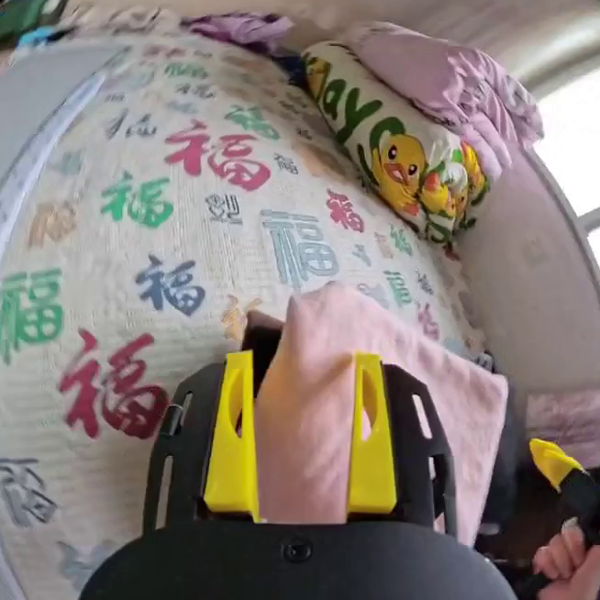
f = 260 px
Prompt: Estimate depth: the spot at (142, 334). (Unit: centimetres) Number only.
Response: 25.3

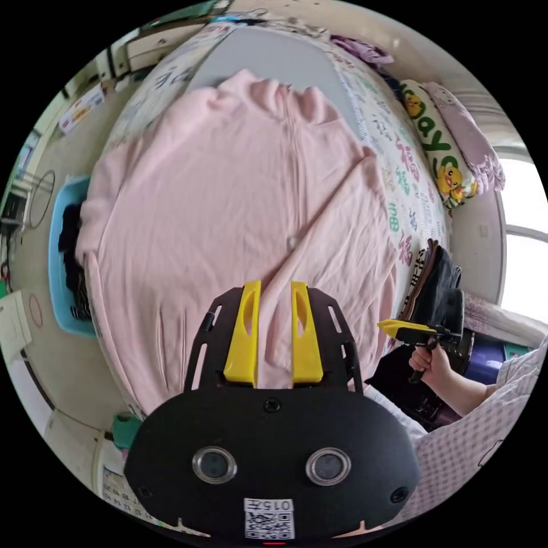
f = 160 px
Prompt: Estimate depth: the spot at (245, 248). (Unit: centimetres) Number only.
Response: 23.5

